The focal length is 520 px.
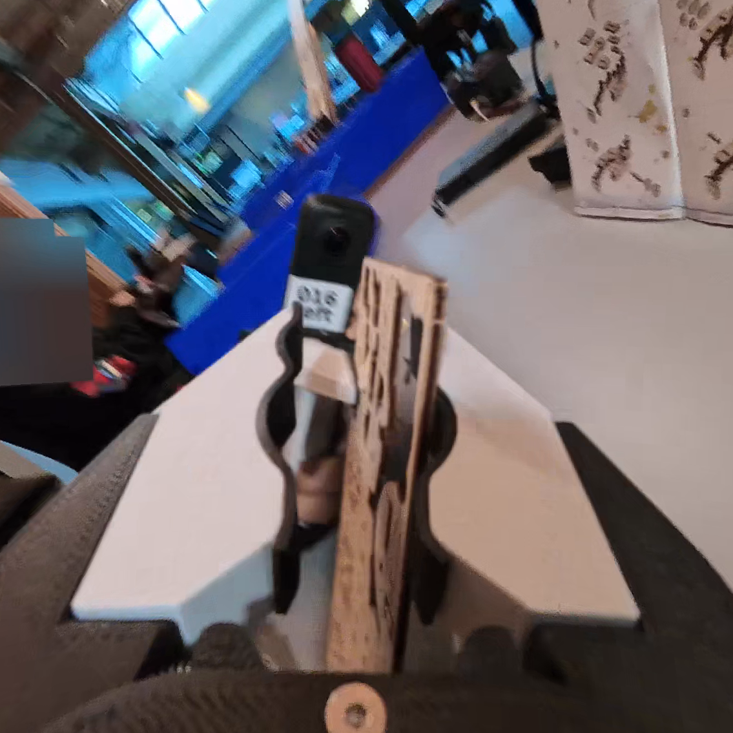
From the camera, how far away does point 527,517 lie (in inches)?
2.97

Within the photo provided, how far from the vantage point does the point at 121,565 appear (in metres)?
0.068

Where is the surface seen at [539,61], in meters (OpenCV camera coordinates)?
(0.237, -0.422, 0.714)

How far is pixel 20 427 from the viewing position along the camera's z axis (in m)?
1.150

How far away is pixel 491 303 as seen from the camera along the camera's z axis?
36.2cm

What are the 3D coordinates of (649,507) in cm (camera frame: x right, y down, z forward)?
(4.1, 2.1, 7.8)

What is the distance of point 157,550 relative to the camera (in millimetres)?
70

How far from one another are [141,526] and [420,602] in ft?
0.142

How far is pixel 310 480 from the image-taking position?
26.9 centimetres

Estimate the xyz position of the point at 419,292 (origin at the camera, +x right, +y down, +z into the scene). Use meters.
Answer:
(0.012, -0.017, 0.117)

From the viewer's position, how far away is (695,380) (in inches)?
8.19

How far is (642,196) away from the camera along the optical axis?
29.6 centimetres

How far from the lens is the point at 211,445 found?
0.285 feet
